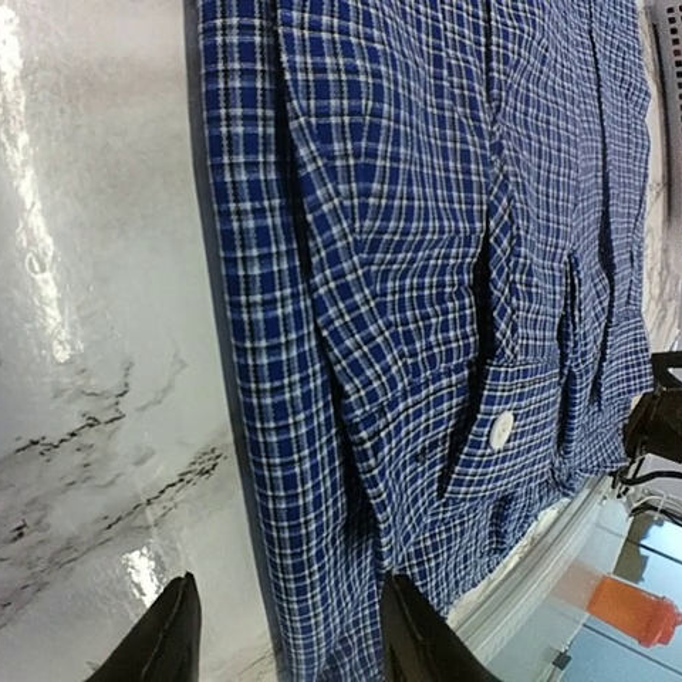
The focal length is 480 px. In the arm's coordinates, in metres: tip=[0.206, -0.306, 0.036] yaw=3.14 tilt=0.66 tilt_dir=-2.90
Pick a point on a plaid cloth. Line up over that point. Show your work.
Plaid cloth: pixel (426, 166)
Spot straight below the gripper: (222, 535)
Offset right in the picture ~ 0.057 m
Offset up in the picture ~ 0.089 m
Picture right, in the arm's axes = (cos(yaw), sin(yaw)) = (cos(3.14), sin(3.14)) = (-1.000, 0.002)
Picture up, in the arm's axes = (-sin(yaw), cos(yaw)) = (-0.002, -1.000)
Move = offset right * picture right + offset up * picture up = 0.057 * (-1.000, 0.002) + 0.089 * (-0.002, -1.000) = (-0.057, -0.089) m
Target = tip + move = (0.206, -0.306) + (-0.057, -0.089) = (0.149, -0.395) m
Distance to move = sqrt((-0.057)**2 + (-0.089)**2) = 0.106 m
Lined up before moving (within 0.02 m)? 0.106 >= 0.02, so no
